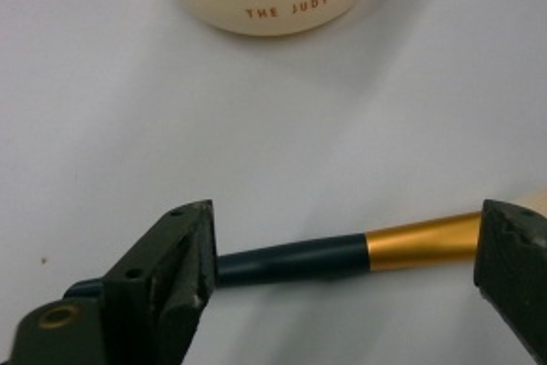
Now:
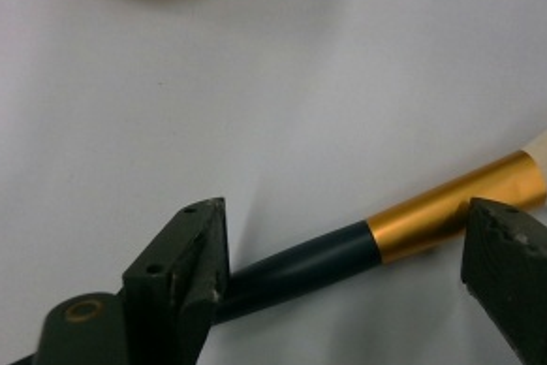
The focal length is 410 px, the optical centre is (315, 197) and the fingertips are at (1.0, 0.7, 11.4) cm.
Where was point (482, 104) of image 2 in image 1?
[478, 165]
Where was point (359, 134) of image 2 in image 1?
[375, 170]
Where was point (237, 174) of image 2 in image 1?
[270, 185]
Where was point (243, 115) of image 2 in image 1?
[286, 141]
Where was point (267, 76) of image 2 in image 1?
[313, 113]
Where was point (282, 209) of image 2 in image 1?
[302, 216]
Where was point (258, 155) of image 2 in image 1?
[290, 173]
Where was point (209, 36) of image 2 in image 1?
[276, 76]
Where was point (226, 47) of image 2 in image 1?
[287, 86]
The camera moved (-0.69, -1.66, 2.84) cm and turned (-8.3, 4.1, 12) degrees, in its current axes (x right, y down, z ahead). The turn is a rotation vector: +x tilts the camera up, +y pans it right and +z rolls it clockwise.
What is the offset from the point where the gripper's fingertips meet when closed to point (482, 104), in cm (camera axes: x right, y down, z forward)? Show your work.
Match in image 1: (478, 165)
Lens distortion: small
Corrected for the turn = (478, 165) rotated by (8.3, -4.1, -12) degrees = (433, 75)
Disparity in x = 433 − 482 = -49 px
Pixels from centre = 433 − 315 = 118 px
Depth = (focal length × move right − pixels from centre × move ahead) ÷ disparity = (410 × (-0.69) − 118 × 2.84) ÷ (-49) = (-282.9 − 335.12) ÷ (-49) = -618.02 ÷ (-49) = 12.6 cm
Right of the camera = (x − centre x) × depth ÷ focal length = (482 − 315) × 12.6 ÷ 410 = 5.1 cm
Down from the camera = (y − centre y) × depth ÷ focal length = (104 − 197) × 12.6 ÷ 410 = -2.9 cm
From the fingertips = (right, down, depth) − fingertips = (5.1, -2.9, 12.6) − (1.0, 0.7, 11.4) = (4.1, -3.6, 1.2) cm
Between the fingers? no
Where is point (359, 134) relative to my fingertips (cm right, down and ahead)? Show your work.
Match in image 1: (375, 170)
Lens distortion: small
Corrected for the turn = (375, 170) rotated by (8.3, -4.1, -12) degrees = (333, 101)
Disparity in y = 101 − 134 = -33 px
Pixels from centre = 101 − 197 = -96 px
Depth = (focal length × move down − pixels from centre × move ahead) ÷ disparity = (410 × (-1.66) − (-96) × 2.84) ÷ (-33) = (-680.6 − (-272.64)) ÷ (-33) = -407.96 ÷ (-33) = 12.4 cm
Right of the camera = (x − centre x) × depth ÷ focal length = (359 − 315) × 12.4 ÷ 410 = 1.3 cm
Down from the camera = (y − centre y) × depth ÷ focal length = (134 − 197) × 12.4 ÷ 410 = -1.9 cm
From the fingertips = (right, down, depth) − fingertips = (1.3, -1.9, 12.4) − (1.0, 0.7, 11.4) = (0.3, -2.6, 1.0) cm
Between the fingers? no
